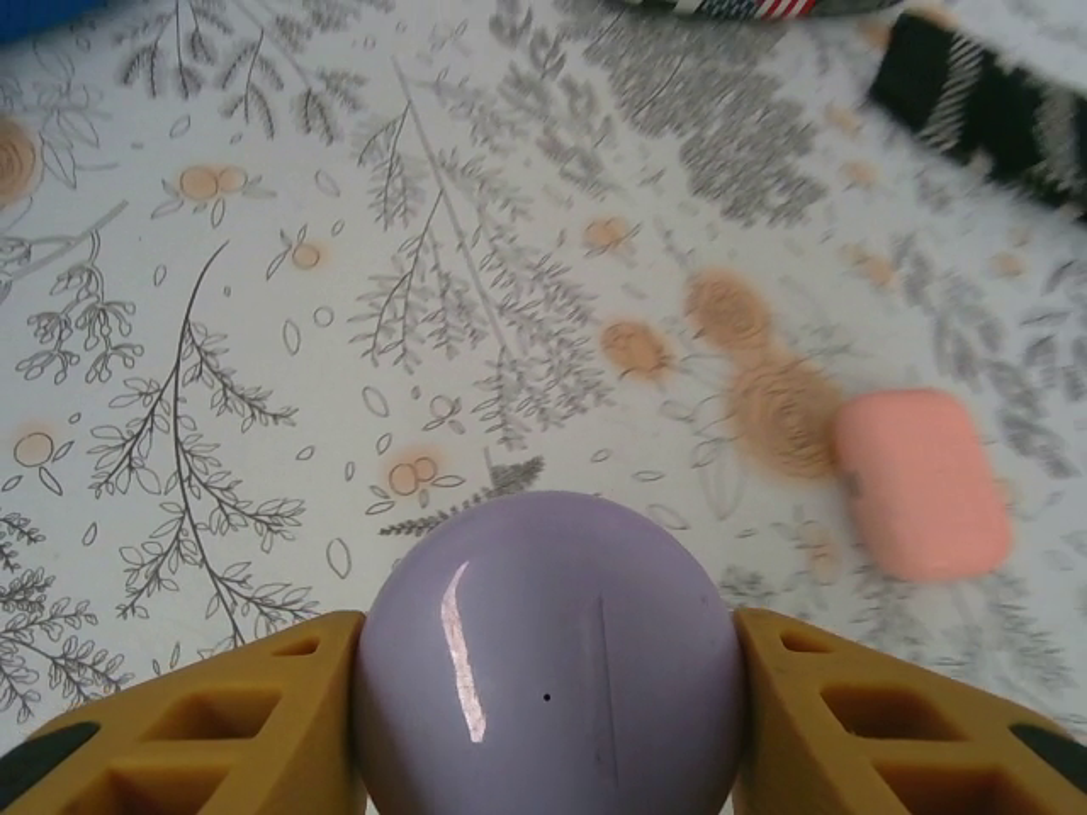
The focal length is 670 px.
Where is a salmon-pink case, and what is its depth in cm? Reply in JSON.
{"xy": [923, 484], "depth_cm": 19.5}
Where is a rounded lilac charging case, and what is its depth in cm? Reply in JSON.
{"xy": [549, 654], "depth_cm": 7.8}
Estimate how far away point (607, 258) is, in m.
0.231
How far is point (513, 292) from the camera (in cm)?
21.8
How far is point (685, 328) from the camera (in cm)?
22.5
